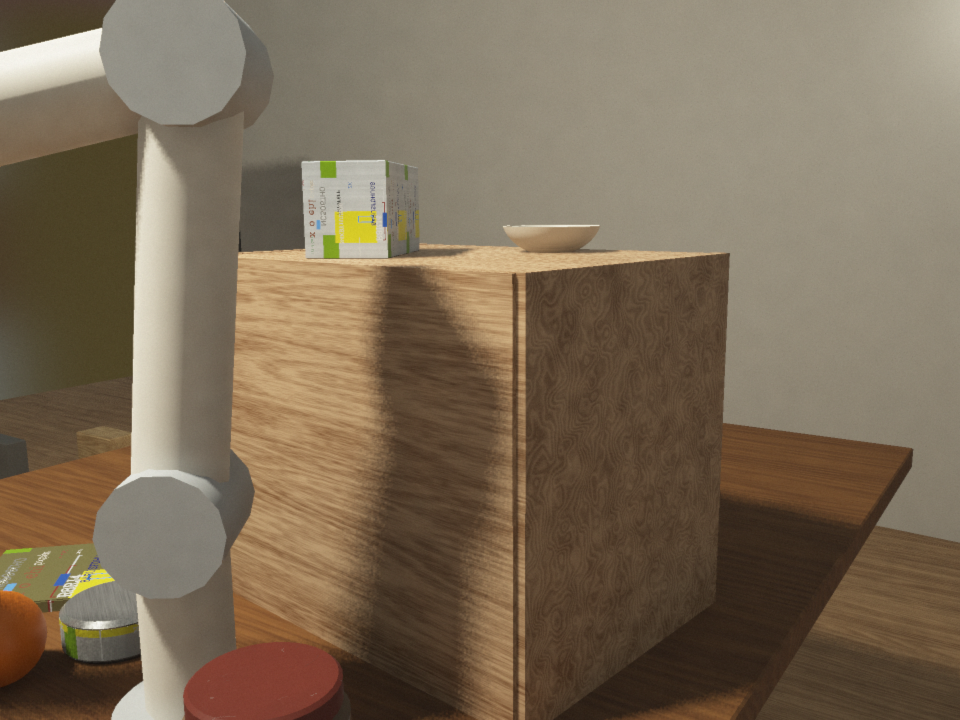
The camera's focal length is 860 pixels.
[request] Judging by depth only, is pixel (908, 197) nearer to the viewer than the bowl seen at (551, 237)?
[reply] no
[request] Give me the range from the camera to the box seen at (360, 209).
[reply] 0.66 metres
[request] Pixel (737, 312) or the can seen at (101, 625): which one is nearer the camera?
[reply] the can seen at (101, 625)
